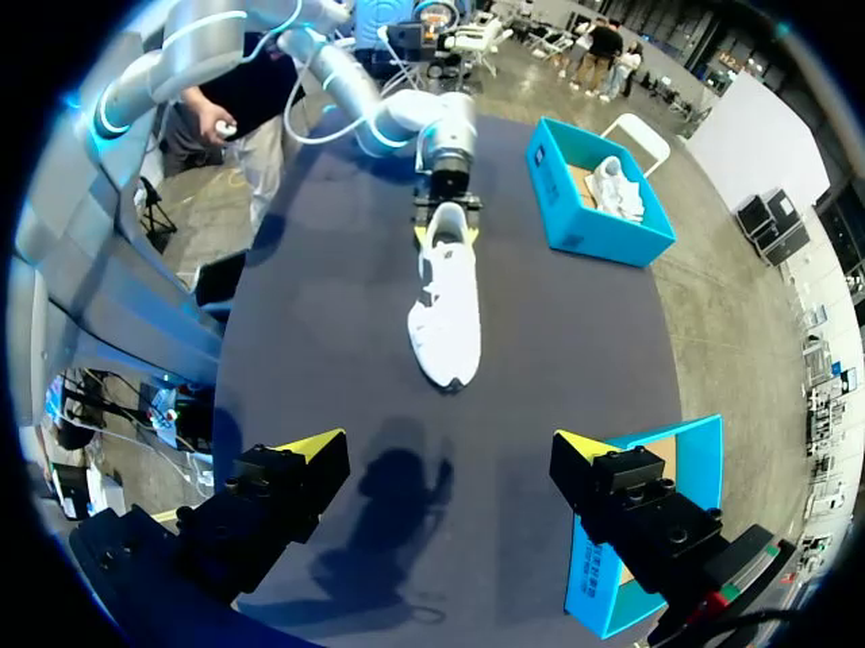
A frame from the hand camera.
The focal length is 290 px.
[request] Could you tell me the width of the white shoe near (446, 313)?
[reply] 9.0 cm.
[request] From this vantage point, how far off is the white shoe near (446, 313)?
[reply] 40.6 cm.
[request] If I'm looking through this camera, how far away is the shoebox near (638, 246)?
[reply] 53.3 cm.
